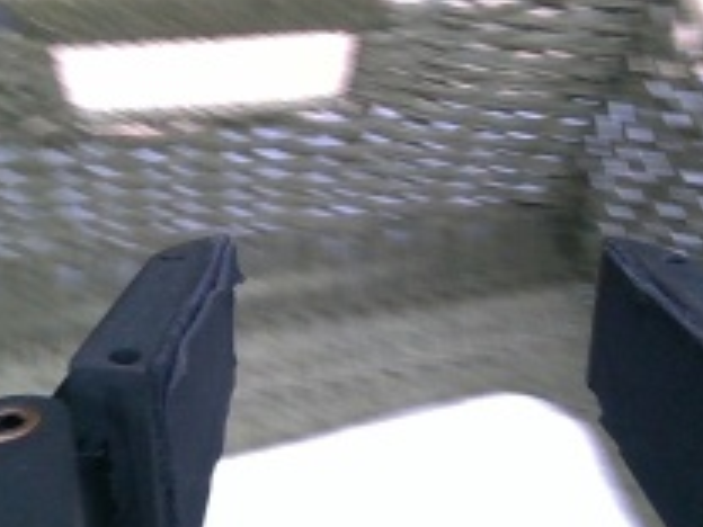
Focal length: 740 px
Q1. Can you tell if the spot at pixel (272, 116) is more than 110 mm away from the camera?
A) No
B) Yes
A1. B

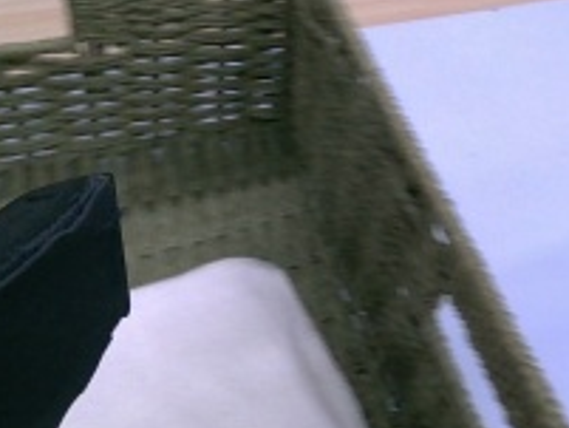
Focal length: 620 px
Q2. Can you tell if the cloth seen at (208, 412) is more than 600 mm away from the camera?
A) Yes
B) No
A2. B

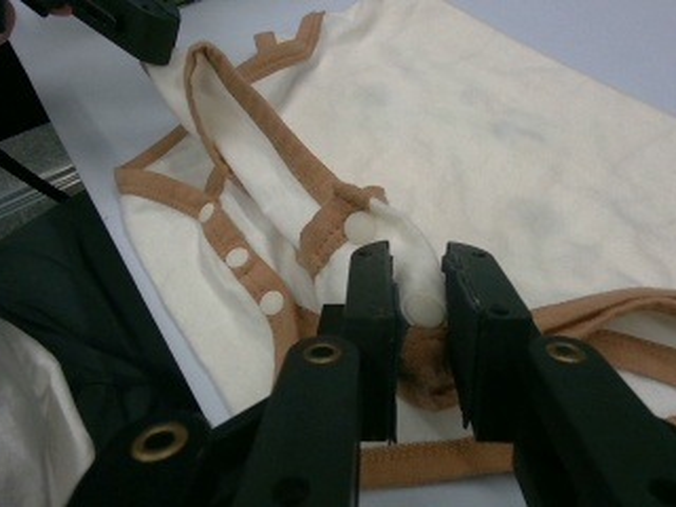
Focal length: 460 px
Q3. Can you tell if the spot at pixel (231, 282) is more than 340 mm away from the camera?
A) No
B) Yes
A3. A

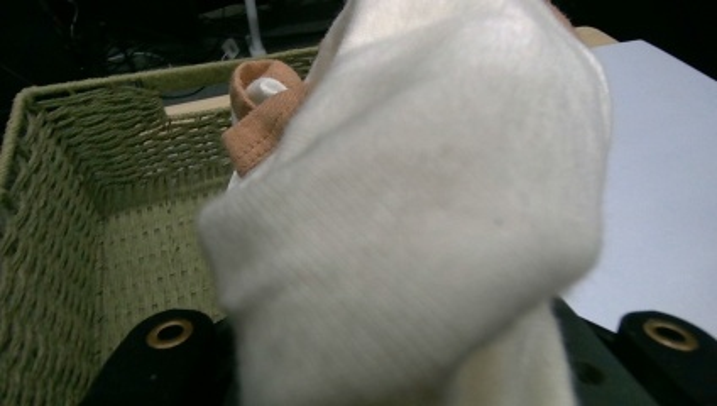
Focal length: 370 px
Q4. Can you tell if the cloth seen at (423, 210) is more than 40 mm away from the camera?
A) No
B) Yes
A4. B

